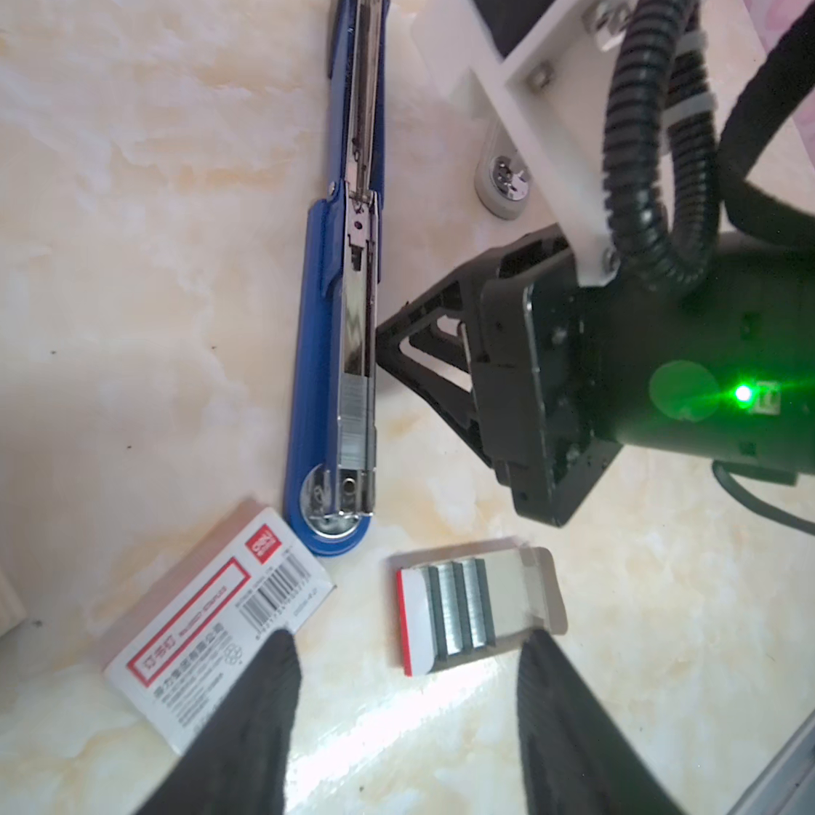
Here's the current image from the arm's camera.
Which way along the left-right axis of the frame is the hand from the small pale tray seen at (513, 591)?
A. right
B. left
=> B
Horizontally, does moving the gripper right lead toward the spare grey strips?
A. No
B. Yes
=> B
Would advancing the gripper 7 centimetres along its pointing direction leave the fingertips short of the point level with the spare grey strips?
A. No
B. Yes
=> B
